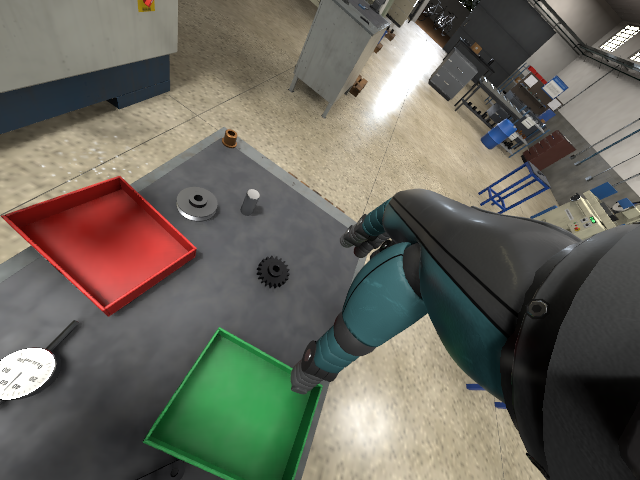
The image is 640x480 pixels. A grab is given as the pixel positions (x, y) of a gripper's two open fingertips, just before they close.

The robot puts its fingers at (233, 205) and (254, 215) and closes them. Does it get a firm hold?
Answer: No

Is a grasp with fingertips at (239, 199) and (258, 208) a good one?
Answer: Yes

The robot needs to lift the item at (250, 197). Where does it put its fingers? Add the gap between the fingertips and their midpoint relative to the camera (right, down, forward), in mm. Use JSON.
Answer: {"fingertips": [[239, 197], [260, 206]], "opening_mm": 50, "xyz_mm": [-165, -89, 555]}

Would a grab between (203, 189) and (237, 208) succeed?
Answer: No

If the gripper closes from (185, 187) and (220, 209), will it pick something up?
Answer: Yes

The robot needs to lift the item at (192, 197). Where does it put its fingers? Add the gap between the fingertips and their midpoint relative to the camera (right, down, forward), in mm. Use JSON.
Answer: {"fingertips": [[173, 200], [218, 208]], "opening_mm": 90, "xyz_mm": [-274, -79, 524]}

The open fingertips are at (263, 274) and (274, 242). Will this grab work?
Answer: No

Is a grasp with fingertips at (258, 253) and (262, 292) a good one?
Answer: No

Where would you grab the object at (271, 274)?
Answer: [[258, 259], [288, 285]]

